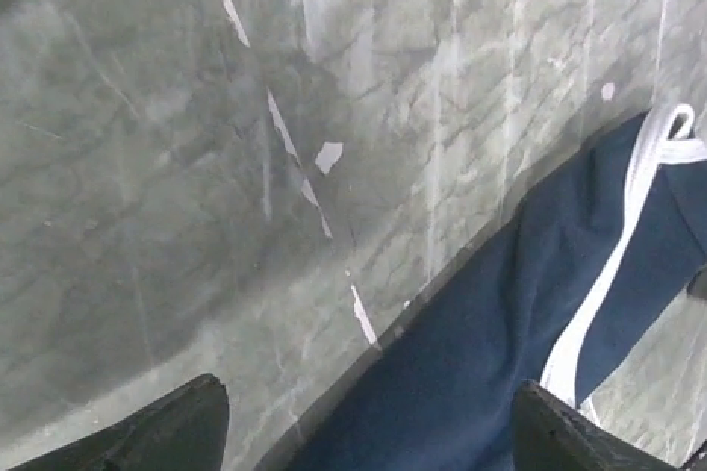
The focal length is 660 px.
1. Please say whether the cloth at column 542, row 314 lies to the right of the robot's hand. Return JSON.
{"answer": true}
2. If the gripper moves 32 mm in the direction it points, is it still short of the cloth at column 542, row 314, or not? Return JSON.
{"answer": true}
